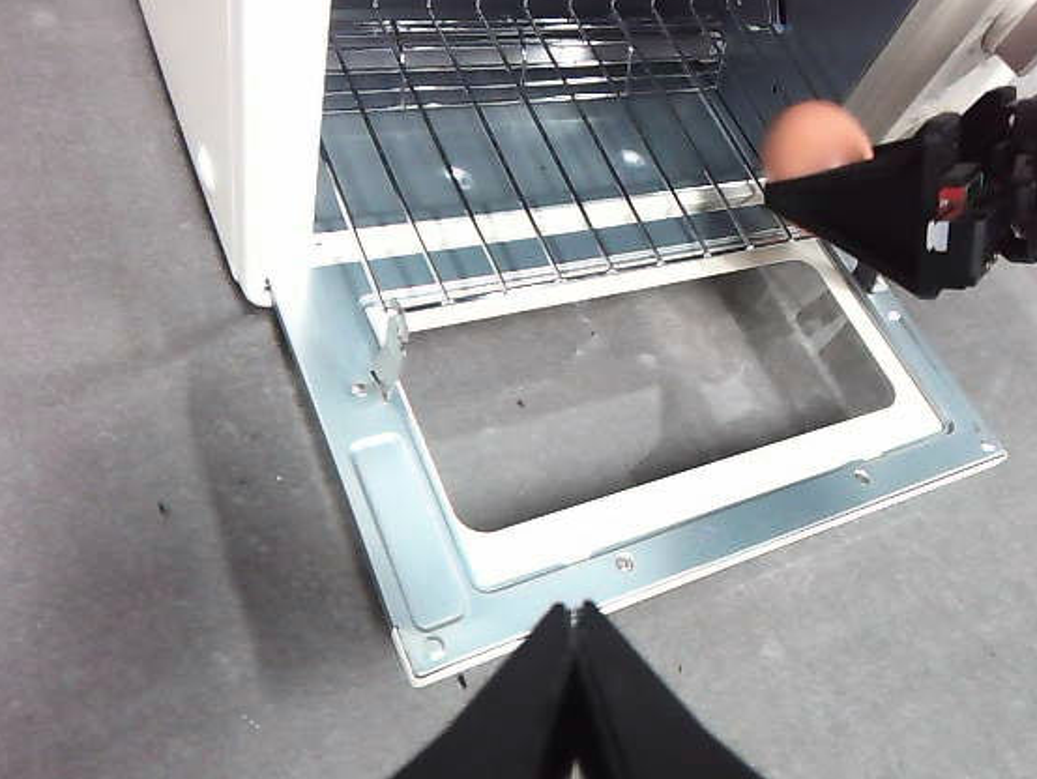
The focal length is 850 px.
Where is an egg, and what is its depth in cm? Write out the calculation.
Pixel: (813, 137)
Opposite edges: (762, 150), (860, 123)
Size in the image = √((860 − 762)² + (150 − 123)²) = 102 px
Physical size ≈ 4.5 cm
Distance from the camera = focal length × physical size ÷ size in the image = 850 × 4.5 ÷ 102 = 37.5 cm
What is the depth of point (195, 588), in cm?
29.8
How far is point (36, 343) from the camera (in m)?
0.325
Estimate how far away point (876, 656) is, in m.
0.372
